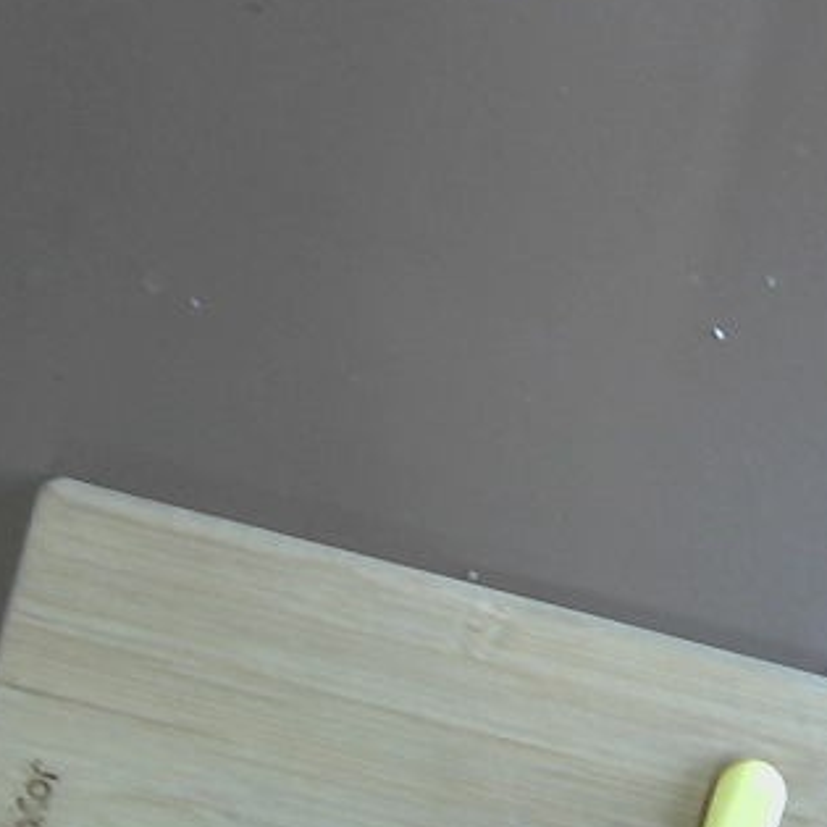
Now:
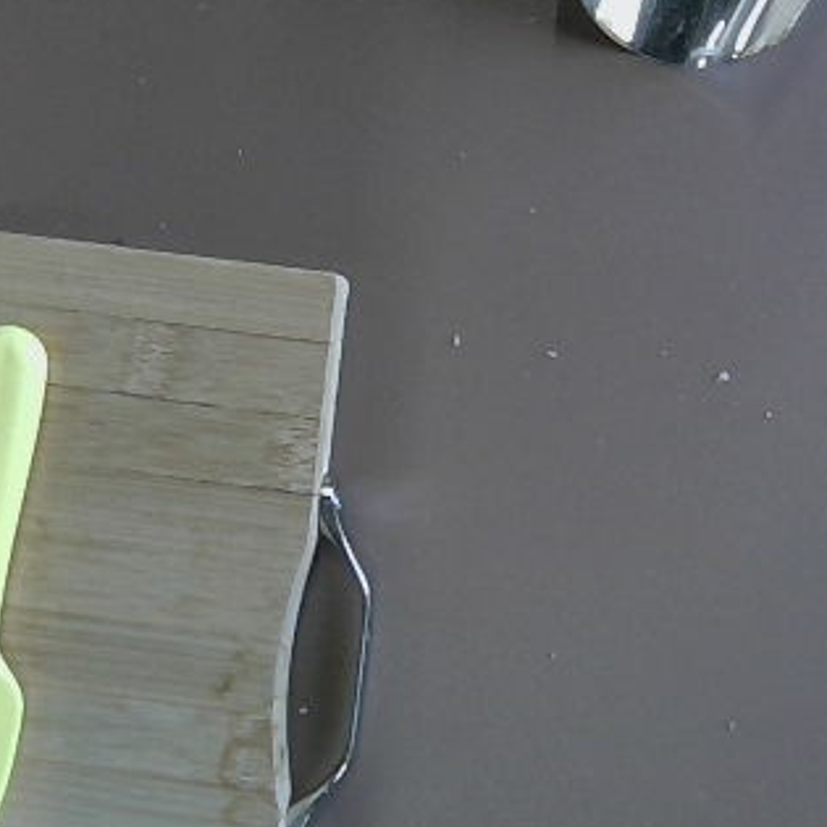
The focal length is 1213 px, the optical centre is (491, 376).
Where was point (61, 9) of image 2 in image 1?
[814, 452]
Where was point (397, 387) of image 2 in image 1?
out of view
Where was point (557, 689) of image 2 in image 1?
out of view
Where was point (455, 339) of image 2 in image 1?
out of view
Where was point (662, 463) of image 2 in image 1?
out of view
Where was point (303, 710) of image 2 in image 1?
out of view
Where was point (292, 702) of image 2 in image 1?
out of view
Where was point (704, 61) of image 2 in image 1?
out of view
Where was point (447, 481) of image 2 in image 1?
out of view
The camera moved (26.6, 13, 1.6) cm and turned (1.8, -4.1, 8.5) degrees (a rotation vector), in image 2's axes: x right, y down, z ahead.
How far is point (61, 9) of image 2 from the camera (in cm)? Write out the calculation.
Match in image 1: (814, 452)
Lens distortion: small
Corrected for the turn = (814, 452) rotated by (-1.8, 4.1, -8.5) degrees = (920, 436)
Parallax in x = 920 - 61 = 859 px
Pixels from centre = 920 - 491 = 429 px
Depth = (focal length * move right - pixels from centre * move ahead) / parallax = (1213 * 26.6 - 429 * 1.6) / 859 = (32265.8 - 686.4) / 859 = 31579.4 / 859 = 36.8 cm
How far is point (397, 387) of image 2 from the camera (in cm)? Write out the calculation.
Match in image 1: out of view, so can't triangulate
Depth ≈ 36.9 cm
